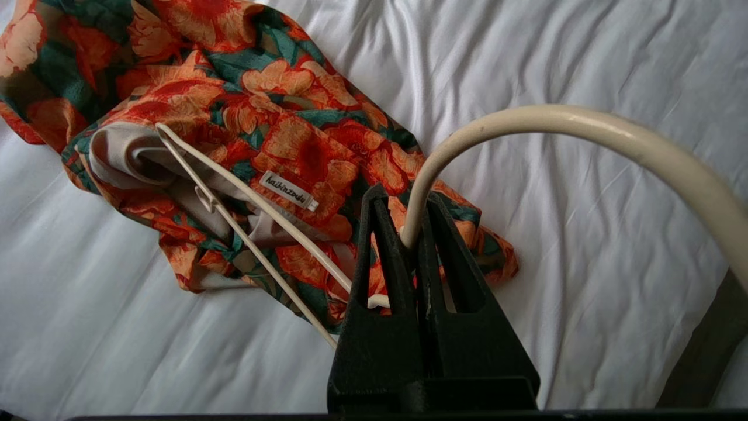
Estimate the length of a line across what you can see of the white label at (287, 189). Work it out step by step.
True size ≈ 5.9 cm
Edges: (263, 176), (317, 206)
Size in the image = √((317 - 263)² + (206 - 176)²) = 62 px
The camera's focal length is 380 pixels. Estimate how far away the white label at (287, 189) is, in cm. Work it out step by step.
Depth = focal length × true size / size in the image = 380 × 5.9 / 62 = 36.2 cm
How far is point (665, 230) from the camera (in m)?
0.468
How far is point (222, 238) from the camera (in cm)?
38.0
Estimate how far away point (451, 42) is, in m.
0.440
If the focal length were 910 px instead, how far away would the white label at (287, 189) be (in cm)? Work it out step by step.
Depth = focal length × true size / size in the image = 910 × 5.9 / 62 = 86.6 cm
